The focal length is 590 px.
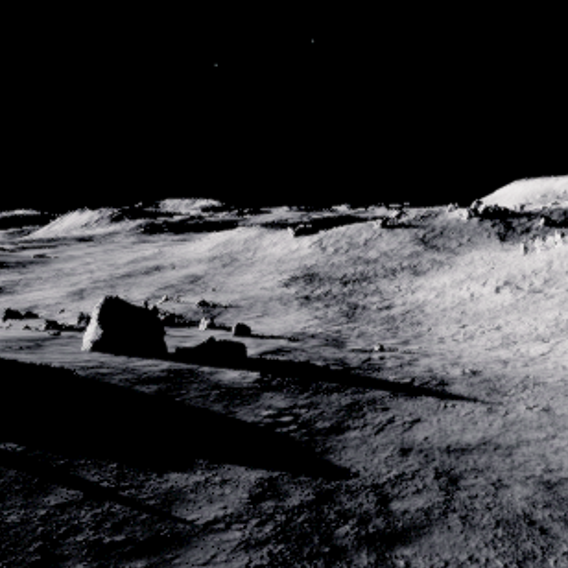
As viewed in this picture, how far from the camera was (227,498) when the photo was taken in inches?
421

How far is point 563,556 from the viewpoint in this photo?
9.49 meters

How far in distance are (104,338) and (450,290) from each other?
5275 centimetres

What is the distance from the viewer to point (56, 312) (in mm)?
72548

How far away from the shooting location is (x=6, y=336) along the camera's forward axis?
118ft

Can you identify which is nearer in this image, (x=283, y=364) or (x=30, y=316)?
(x=283, y=364)

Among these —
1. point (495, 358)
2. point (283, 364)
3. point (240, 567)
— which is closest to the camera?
point (240, 567)

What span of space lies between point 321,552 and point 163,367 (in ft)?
47.6

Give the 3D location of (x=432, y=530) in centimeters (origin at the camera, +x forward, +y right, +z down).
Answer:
(1020, 266, 442)

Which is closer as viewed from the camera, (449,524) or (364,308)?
(449,524)

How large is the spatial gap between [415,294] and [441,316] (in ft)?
52.3

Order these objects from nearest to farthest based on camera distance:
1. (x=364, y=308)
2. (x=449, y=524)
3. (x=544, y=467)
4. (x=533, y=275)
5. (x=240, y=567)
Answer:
(x=240, y=567), (x=449, y=524), (x=544, y=467), (x=364, y=308), (x=533, y=275)

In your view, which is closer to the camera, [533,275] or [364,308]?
[364,308]

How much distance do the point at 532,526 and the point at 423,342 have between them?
31526 mm

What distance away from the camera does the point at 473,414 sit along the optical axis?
746 inches

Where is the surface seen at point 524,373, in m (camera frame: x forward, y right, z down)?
(26.44, 11.09, 4.20)

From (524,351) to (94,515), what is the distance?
31.6 meters

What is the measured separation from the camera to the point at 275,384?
69.8 ft

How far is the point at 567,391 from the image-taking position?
2259cm

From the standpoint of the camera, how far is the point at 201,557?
8.47m

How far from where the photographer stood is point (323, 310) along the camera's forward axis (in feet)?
207

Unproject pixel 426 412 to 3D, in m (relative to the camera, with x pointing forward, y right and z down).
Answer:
(18.80, 4.68, 4.23)

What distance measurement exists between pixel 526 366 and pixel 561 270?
43.1 meters
